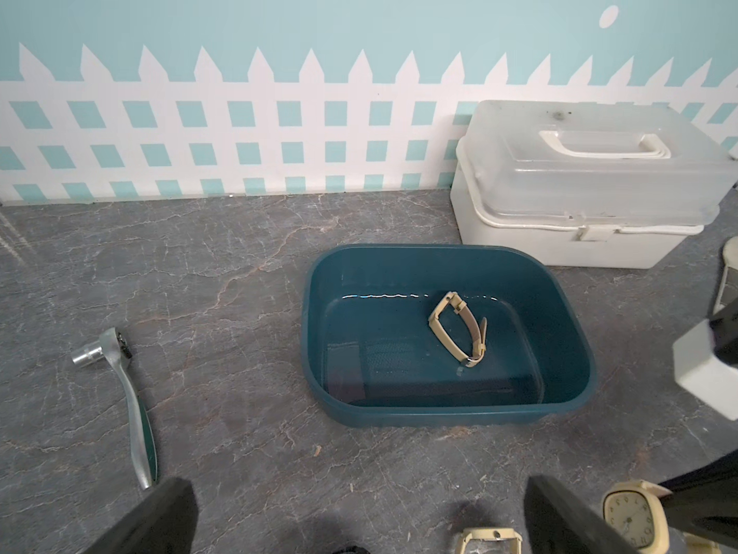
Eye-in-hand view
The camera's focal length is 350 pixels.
**Question:** In a mirror-image copy of this picture, where would the beige square-faced watch seen at (627, 513) be relative to the ratchet wrench seen at (138, 424): right or left?
**Answer:** Left

**Question:** Project the centers of the beige square-faced watch seen at (627, 513) and the ratchet wrench seen at (138, 424) onto the image's horizontal axis. Which end of the resulting interval, left or right, comes from the beige square-faced watch seen at (627, 513)?
**Answer:** Right

